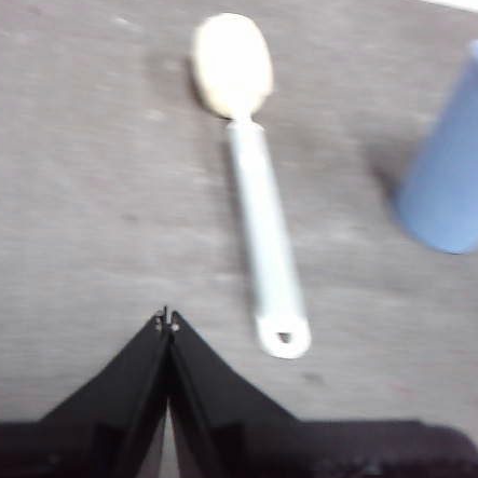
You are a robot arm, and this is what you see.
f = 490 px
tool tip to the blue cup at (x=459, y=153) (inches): 9
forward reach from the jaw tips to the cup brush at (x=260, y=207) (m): 0.14
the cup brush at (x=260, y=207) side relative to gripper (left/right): right
